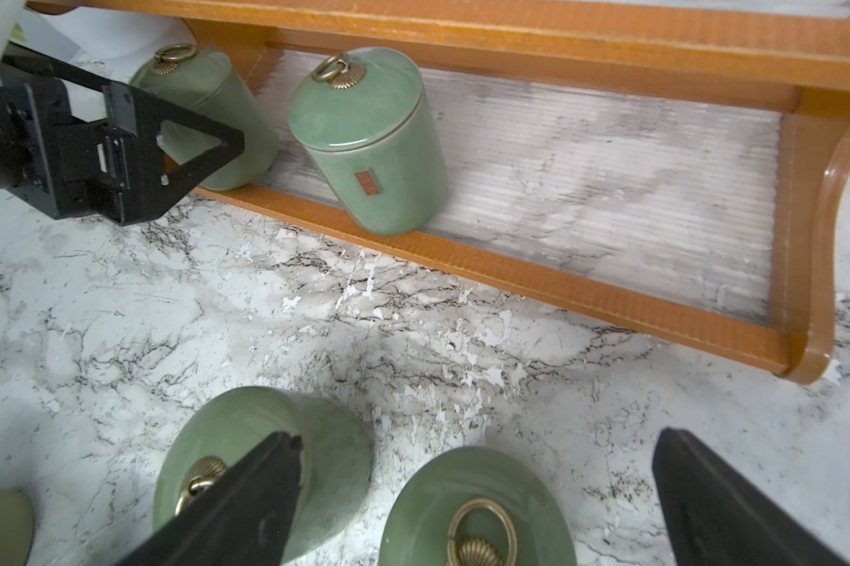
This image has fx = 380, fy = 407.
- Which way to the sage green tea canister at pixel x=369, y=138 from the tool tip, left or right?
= left
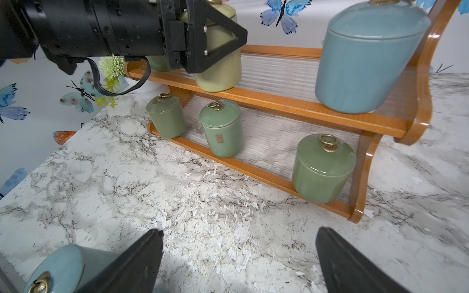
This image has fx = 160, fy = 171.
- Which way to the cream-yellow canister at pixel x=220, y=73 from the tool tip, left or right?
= left
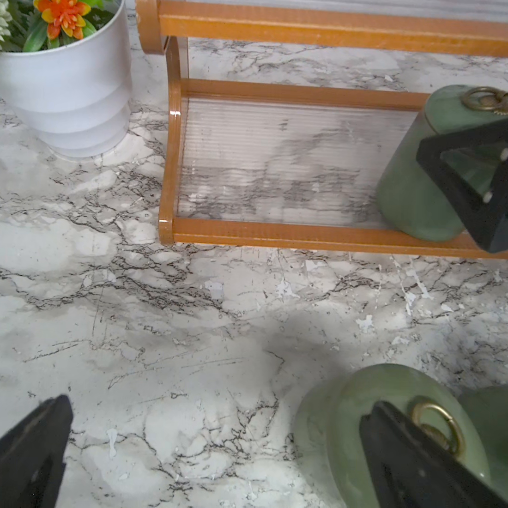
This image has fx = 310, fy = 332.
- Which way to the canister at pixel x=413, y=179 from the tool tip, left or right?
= right
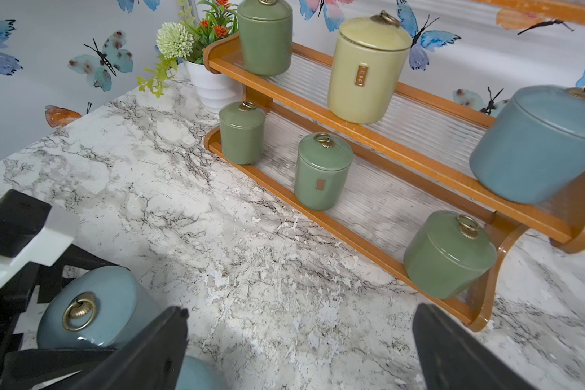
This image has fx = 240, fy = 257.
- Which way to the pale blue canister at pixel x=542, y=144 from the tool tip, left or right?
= right
